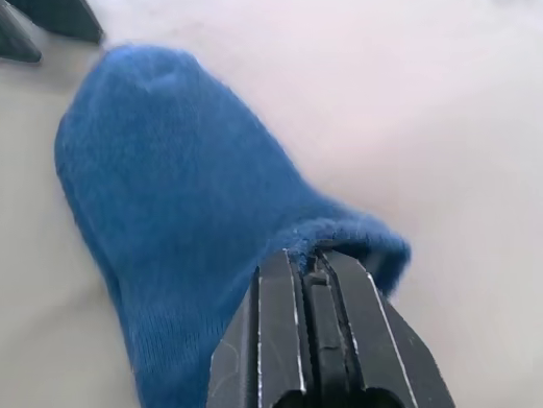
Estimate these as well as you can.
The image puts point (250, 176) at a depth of 14.5cm.
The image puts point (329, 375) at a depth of 5.9cm.
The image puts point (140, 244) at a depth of 13.3cm.
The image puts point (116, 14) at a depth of 21.7cm.
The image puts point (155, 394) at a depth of 10.8cm.
